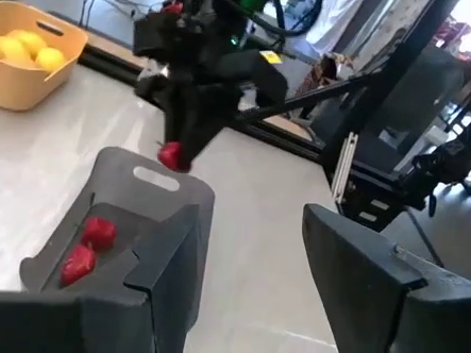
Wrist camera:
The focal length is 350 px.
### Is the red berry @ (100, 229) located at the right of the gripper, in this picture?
no

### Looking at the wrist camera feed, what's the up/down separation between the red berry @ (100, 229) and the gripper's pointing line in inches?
down: 5.2

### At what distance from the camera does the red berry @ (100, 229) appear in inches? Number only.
14.3

